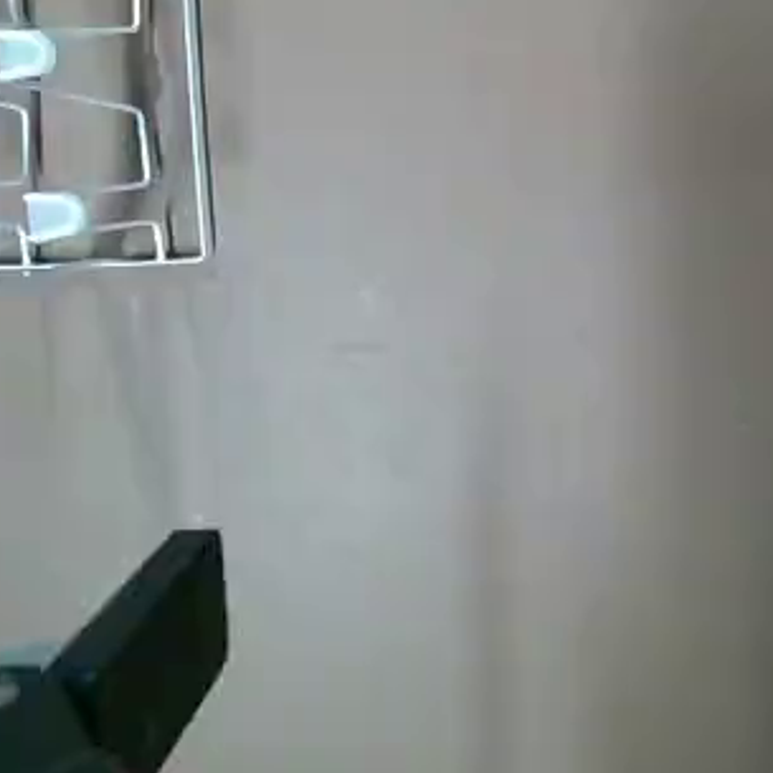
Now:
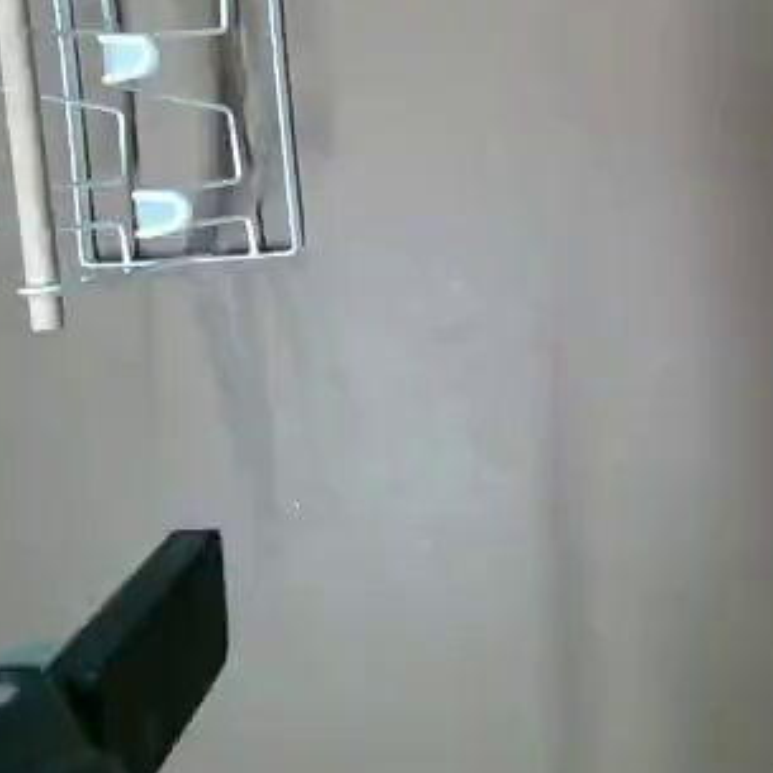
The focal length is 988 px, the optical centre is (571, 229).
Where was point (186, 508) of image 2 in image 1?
[88, 522]
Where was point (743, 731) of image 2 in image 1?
[655, 751]
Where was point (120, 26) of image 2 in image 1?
[27, 21]
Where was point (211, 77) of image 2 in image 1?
[123, 77]
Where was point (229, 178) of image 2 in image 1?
[138, 181]
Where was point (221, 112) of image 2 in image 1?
[131, 113]
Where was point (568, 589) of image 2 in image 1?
[480, 607]
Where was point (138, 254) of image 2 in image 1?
[38, 257]
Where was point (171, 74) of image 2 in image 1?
[80, 73]
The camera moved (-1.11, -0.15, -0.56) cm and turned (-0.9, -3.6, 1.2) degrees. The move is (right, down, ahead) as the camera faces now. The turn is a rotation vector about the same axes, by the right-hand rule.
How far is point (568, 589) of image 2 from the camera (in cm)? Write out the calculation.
Match in image 1: (480, 607)
Lens distortion: small
Corrected for the turn = (480, 607) rotated by (0.9, 3.6, -1.2) degrees = (550, 589)
Shift in x = 550 − 568 = -18 px
Pixels from centre = 550 − 571 = -21 px
Depth = (focal length × move right − pixels from centre × move ahead) ÷ shift = (988 × (-1.11) − (-21) × (-0.56)) ÷ (-18) = (-1096.68 − 11.76) ÷ (-18) = -1108.44 ÷ (-18) = 61.6 cm
